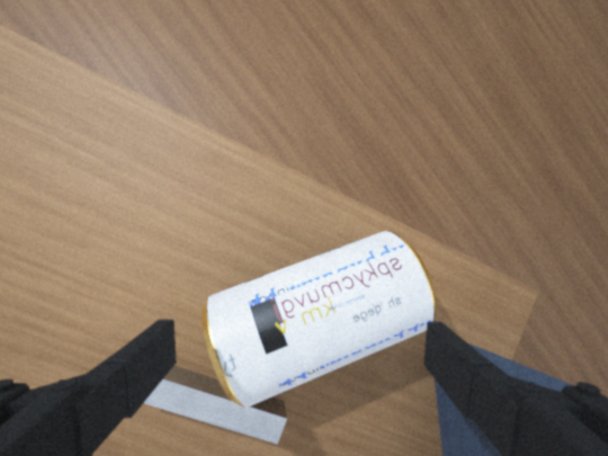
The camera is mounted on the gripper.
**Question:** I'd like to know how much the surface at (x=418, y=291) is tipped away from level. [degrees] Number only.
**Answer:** 2

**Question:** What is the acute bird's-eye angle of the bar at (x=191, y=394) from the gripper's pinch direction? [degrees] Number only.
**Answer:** 20

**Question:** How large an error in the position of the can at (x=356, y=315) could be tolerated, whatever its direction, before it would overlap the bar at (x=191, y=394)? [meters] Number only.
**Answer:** 0.007

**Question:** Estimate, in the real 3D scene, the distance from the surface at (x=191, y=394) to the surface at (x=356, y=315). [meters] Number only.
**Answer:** 0.111

